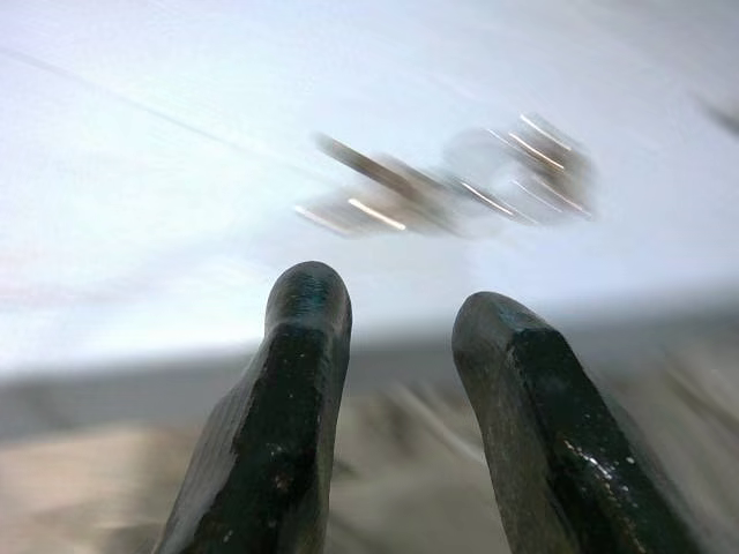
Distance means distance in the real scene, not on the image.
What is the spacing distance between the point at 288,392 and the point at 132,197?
0.539 feet

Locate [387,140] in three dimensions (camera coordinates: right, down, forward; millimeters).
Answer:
(7, -66, 226)

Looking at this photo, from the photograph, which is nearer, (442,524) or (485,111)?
(485,111)

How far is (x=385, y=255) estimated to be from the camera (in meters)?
0.17

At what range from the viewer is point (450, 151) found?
0.727 feet

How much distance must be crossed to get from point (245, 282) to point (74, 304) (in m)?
0.06

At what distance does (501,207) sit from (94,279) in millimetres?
157

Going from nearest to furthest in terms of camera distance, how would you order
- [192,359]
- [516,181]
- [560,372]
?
[560,372] → [192,359] → [516,181]

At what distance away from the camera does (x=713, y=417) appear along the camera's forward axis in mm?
840

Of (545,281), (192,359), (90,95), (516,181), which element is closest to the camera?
(192,359)

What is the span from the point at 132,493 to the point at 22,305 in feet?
2.68

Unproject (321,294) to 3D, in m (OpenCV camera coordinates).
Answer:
(-0.010, 0.003, 0.090)

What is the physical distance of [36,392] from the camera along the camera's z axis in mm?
138

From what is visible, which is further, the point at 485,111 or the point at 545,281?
the point at 485,111

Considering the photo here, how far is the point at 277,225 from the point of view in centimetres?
18.4

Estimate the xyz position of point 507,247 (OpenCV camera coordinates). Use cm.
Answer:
(5.2, -1.1, 18.1)

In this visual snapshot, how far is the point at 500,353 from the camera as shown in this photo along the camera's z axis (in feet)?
0.25

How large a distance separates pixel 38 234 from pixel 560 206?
20.7cm

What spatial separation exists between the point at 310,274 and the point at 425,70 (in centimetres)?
22.8

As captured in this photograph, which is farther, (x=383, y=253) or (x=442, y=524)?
(x=442, y=524)

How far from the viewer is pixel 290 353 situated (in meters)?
0.07

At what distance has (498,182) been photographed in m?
0.21

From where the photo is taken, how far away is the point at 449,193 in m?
0.20
